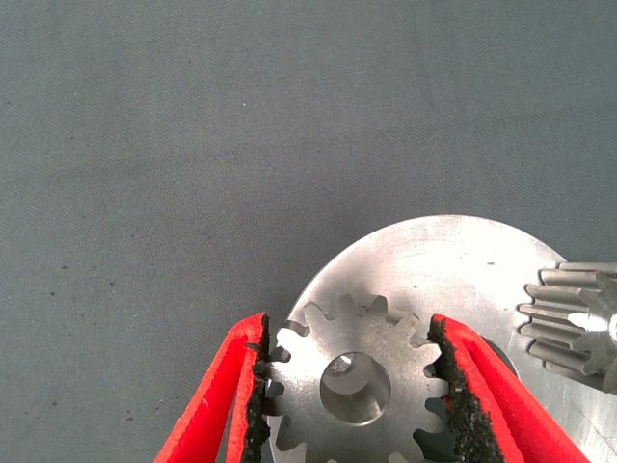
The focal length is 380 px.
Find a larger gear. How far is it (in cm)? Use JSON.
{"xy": [378, 395], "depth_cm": 8.3}
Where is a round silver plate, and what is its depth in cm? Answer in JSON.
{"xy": [461, 267], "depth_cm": 14.6}
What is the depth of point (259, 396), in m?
0.074
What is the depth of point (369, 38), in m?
0.156
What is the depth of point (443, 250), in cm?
14.5
